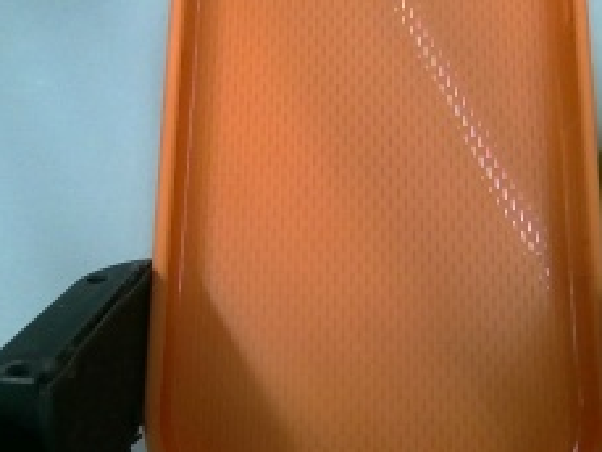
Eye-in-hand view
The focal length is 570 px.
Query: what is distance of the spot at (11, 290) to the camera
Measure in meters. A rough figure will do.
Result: ~0.11m
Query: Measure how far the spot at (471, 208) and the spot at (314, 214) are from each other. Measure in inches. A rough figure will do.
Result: ~1in
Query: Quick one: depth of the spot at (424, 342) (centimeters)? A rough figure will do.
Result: ~9cm
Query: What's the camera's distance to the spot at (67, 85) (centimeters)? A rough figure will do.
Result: ~12cm
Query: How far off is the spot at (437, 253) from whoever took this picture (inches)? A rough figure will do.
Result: ~4in
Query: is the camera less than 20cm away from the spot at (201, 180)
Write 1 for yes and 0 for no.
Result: 1
